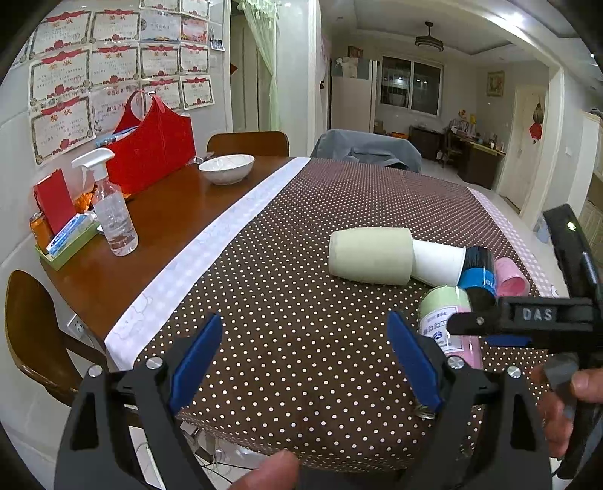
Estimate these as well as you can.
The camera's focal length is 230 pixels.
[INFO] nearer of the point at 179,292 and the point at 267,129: The point at 179,292
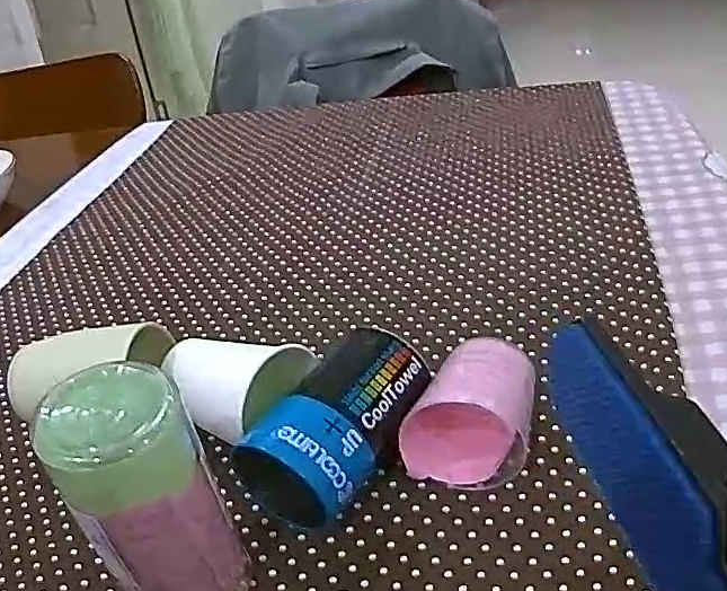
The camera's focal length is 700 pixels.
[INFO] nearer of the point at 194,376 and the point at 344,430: The point at 344,430
